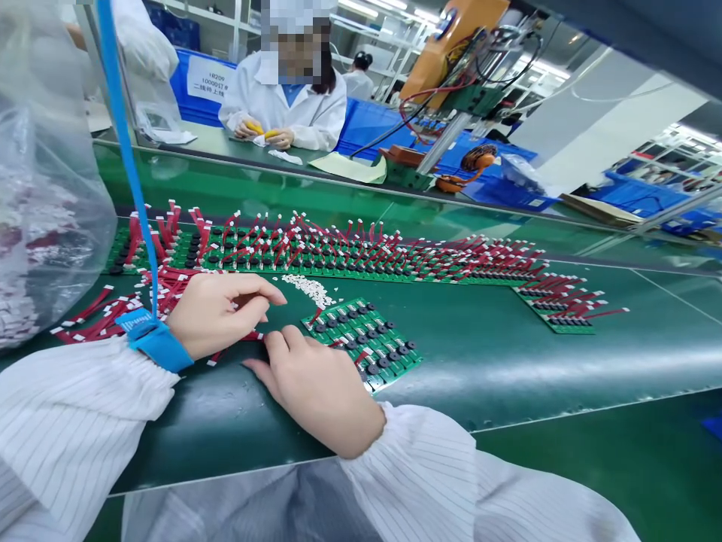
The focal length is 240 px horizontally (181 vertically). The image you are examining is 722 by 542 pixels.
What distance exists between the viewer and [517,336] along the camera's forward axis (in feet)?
1.380

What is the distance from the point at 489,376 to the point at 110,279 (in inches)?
18.01

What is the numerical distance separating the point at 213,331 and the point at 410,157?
36.17 inches

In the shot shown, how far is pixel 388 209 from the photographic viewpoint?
36.43 inches

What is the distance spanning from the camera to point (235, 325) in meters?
0.148

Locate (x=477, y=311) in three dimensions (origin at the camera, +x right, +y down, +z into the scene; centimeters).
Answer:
(17.1, 8.3, 42.5)

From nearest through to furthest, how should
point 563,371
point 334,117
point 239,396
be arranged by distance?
point 239,396
point 563,371
point 334,117

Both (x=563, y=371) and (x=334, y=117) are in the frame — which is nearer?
(x=563, y=371)

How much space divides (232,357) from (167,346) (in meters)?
0.111

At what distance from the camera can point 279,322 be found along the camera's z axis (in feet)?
0.828

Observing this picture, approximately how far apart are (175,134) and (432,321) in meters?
0.775

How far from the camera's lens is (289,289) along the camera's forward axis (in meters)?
0.291

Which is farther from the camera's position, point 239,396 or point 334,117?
point 334,117

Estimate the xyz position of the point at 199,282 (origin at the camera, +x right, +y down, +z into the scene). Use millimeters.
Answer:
(-110, 11, 141)

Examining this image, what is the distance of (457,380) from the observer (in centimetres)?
30.1

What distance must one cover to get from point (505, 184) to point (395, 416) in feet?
4.267

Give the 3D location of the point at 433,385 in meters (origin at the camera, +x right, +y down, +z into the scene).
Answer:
(0.072, 0.162, 0.281)

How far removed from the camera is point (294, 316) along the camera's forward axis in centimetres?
26.4

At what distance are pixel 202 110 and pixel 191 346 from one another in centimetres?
184.8

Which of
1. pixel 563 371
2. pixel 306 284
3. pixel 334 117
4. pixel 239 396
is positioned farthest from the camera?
pixel 334 117

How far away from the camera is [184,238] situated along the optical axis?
27.6cm

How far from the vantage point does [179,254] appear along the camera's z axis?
0.254 m

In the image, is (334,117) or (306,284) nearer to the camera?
(306,284)
